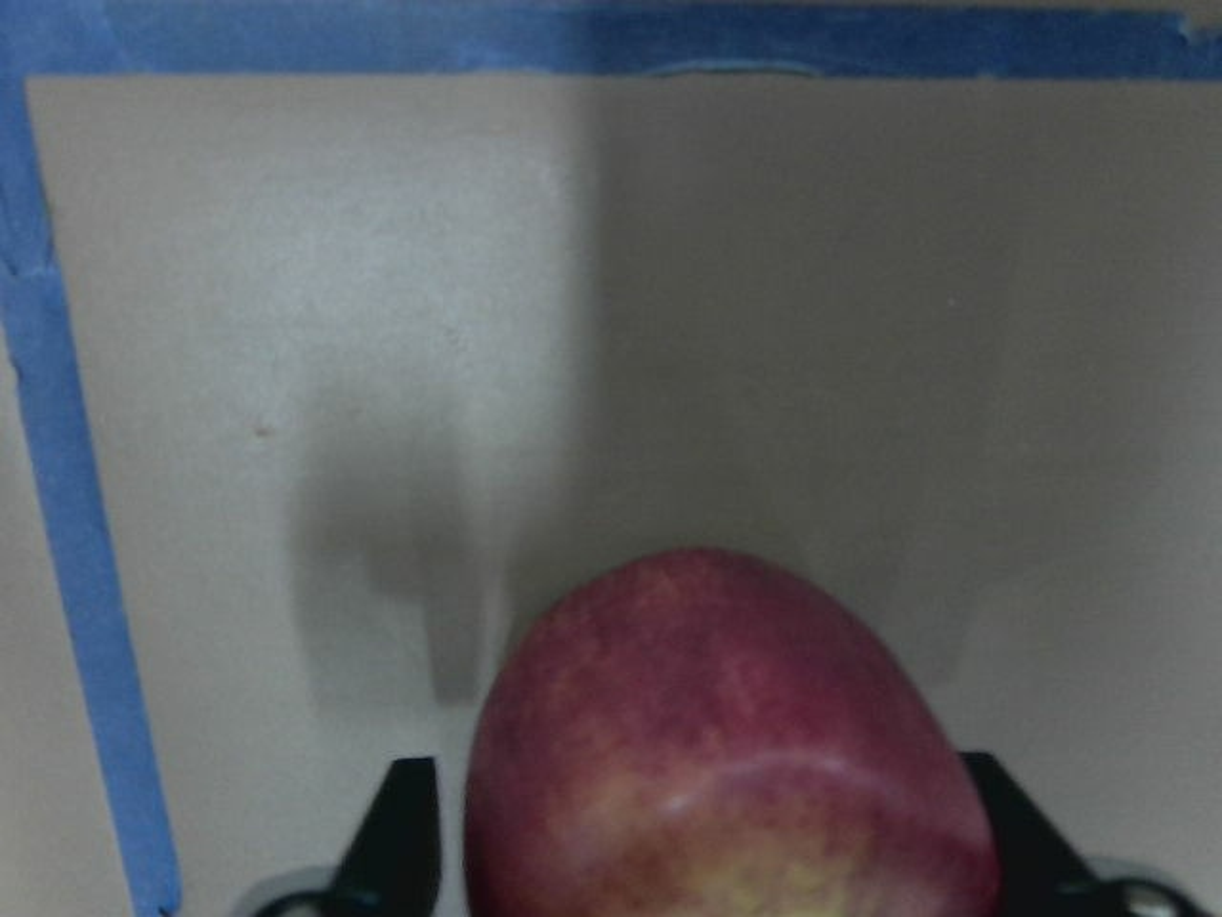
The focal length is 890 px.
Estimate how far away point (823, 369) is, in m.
0.15
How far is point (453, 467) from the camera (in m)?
0.15
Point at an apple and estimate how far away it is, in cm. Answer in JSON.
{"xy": [707, 744], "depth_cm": 12.0}
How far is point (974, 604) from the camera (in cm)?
17.0
